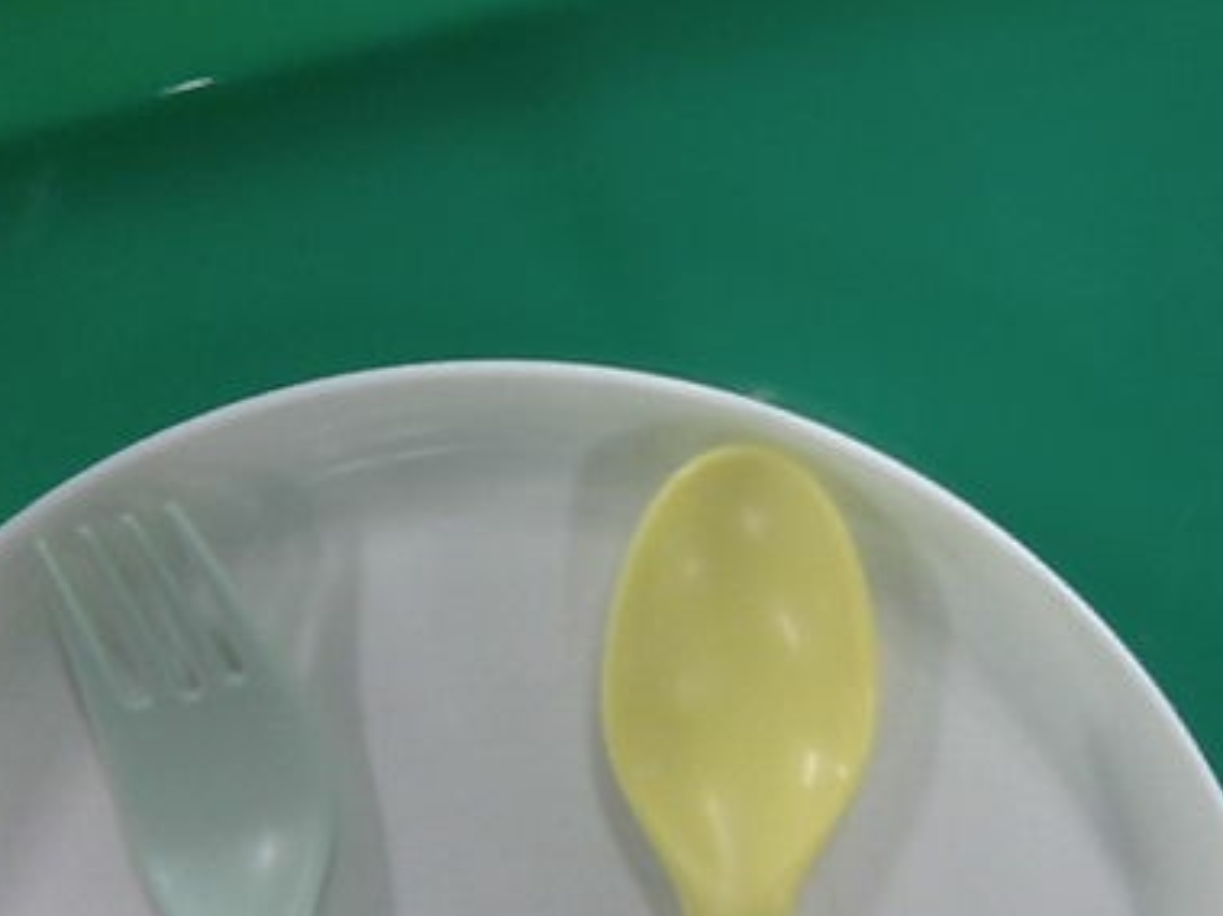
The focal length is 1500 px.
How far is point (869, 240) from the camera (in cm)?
19.4
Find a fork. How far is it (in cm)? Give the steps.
Position in the image: (214, 759)
Edge pixels: (142, 878), (335, 814)
Size in the image = √((335 - 142)² + (878 - 814)²) = 203 px
Physical size ≈ 2.4 cm
Distance from the camera = focal length × physical size / size in the image = 1500 × 2.4 / 203 = 17.7 cm
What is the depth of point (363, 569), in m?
0.19
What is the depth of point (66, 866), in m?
0.19
